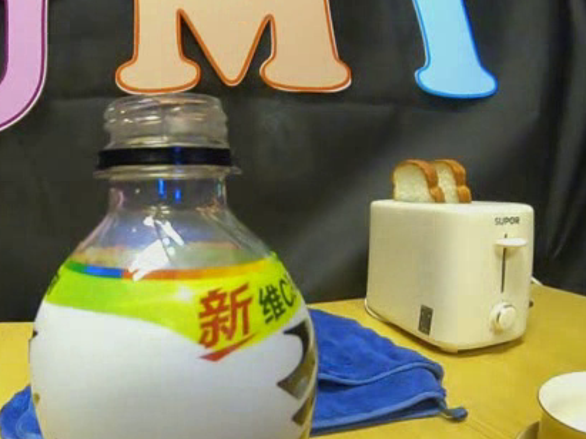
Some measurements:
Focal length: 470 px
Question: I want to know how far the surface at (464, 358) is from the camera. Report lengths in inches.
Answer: 18.0 in

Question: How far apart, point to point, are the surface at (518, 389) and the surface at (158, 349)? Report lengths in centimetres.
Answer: 40.5 cm

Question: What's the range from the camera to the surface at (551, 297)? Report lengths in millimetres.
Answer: 739 mm

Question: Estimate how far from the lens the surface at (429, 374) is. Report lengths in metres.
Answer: 0.350 m

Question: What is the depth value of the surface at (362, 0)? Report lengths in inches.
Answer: 30.6 in

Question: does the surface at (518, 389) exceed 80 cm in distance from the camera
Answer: no

